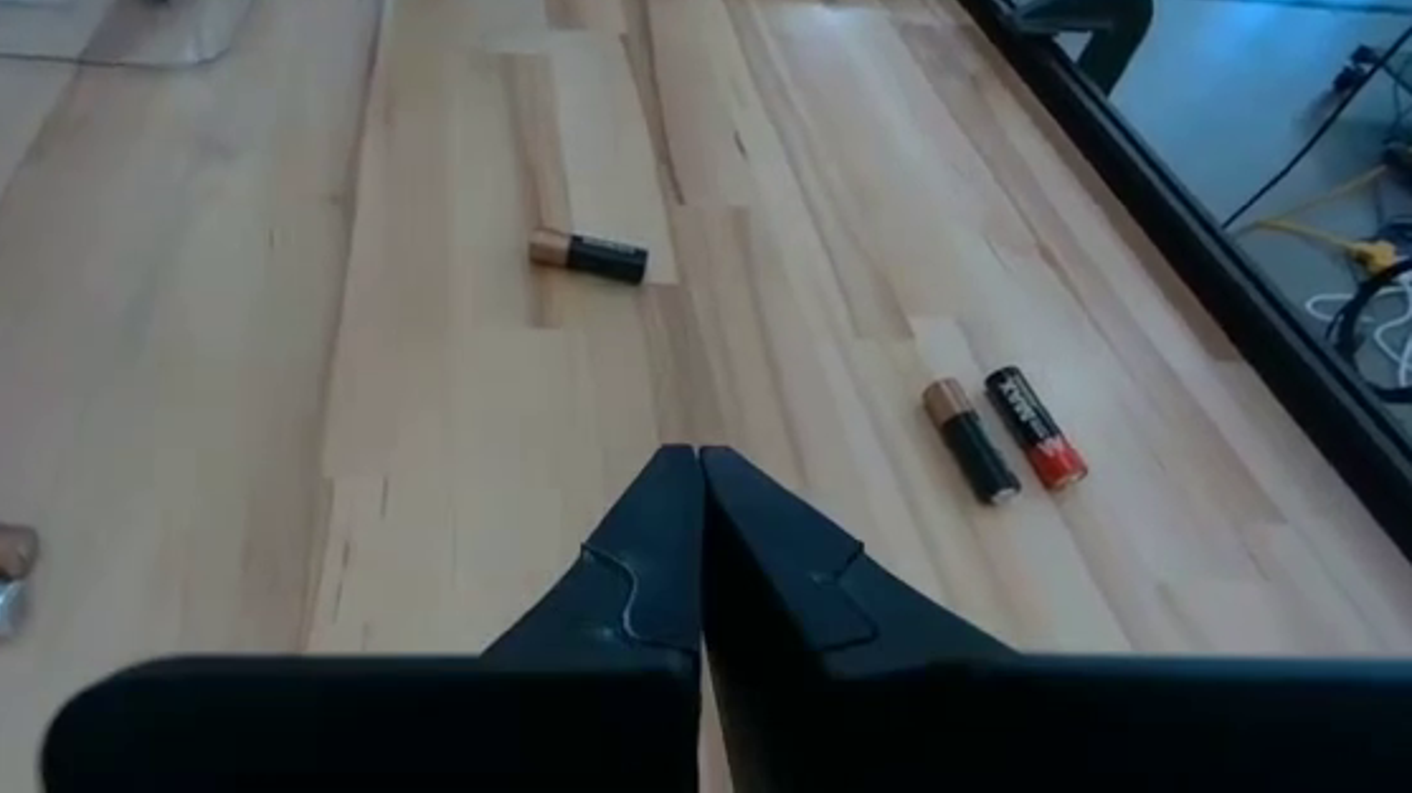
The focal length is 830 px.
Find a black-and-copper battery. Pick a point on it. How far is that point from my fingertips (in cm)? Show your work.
Where the fingertips would meet: pixel (686, 483), depth: about 10.9 cm
Black-and-copper battery: pixel (951, 414), depth: about 30.4 cm
Ahead = object depth - fingertip depth = 30.4 - 10.9 = 19.5 cm
Right of the fingertips: about 11.7 cm
Down from the fingertips: about 0.8 cm
Total distance = sqrt(ahead^2 + right^2 + down^2) = sqrt(19.5^2 + 11.7^2 + 0.8^2) = 22.8 cm
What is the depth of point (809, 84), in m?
0.467
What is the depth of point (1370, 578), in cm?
29.0
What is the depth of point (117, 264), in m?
0.312
